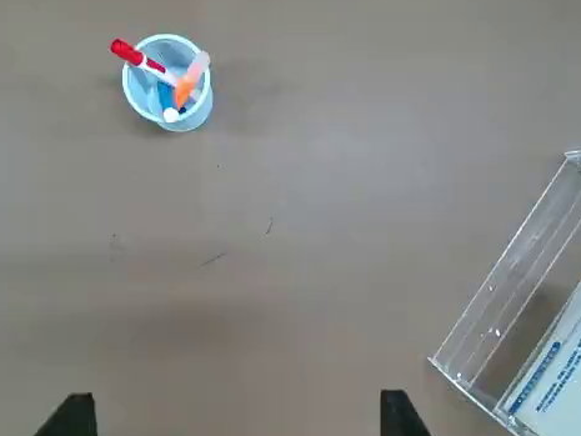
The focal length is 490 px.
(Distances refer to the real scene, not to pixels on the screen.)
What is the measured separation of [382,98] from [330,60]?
0.08 meters

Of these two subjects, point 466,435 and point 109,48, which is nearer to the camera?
point 109,48

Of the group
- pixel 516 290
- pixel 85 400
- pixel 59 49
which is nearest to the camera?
pixel 85 400

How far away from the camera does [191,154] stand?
594 mm

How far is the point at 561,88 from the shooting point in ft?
2.02

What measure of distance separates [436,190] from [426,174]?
24 millimetres

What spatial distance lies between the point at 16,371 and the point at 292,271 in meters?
0.37

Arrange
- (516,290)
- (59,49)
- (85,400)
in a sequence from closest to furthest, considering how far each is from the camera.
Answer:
1. (85,400)
2. (59,49)
3. (516,290)

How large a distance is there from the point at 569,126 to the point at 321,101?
311mm

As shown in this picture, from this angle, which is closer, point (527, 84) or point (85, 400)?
point (85, 400)

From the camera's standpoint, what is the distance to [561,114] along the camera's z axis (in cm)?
61.6

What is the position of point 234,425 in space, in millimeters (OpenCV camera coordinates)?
(-72, 265, 609)

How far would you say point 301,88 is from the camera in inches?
23.55

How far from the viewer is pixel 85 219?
58.9cm

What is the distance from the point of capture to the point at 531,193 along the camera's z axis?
0.62 m

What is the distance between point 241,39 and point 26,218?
346 mm

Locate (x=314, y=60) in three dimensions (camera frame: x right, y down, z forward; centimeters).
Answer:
(2.8, -19.3, 59.8)

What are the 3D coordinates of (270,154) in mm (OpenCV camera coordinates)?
(-25, -78, 599)

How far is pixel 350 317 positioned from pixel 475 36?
38.2cm

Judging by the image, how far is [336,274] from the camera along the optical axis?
608mm

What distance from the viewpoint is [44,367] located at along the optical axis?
23.34 inches

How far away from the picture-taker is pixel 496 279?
0.62 meters
